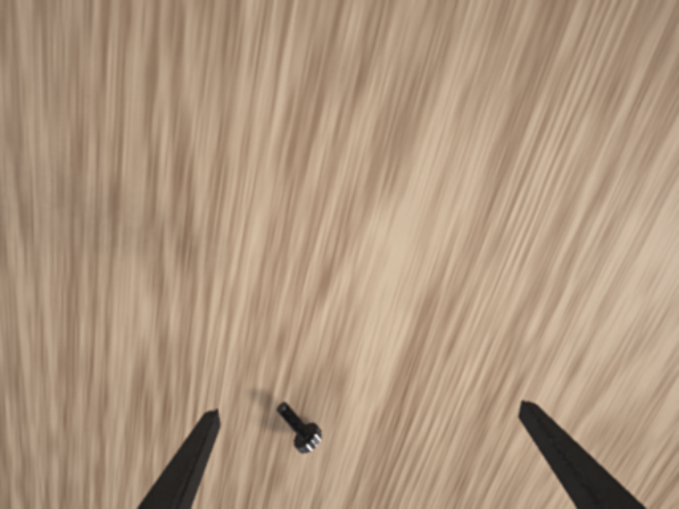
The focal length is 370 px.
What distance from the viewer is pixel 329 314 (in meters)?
0.167

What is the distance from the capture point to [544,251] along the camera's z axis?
16.0 centimetres

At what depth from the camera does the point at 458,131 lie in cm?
14.3

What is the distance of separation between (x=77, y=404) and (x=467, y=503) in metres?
0.211

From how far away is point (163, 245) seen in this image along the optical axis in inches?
6.12

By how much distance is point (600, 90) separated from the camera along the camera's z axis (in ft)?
0.459

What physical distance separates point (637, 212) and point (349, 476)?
186 mm

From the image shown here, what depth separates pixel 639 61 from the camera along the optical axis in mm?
137

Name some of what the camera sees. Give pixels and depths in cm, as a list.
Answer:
- bolt (304, 434): 17.6 cm

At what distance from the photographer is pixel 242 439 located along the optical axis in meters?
0.189

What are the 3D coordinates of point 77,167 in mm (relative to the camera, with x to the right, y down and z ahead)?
(-102, -34, 145)

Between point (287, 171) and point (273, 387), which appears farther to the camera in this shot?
point (273, 387)

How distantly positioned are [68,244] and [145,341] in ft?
0.172

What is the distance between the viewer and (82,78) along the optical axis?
0.135 metres

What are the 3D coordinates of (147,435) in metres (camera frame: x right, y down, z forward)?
(-0.097, 0.091, 0.187)

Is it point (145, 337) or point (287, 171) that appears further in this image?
point (145, 337)

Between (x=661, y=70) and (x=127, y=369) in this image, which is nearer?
(x=661, y=70)

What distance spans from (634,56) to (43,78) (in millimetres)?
217
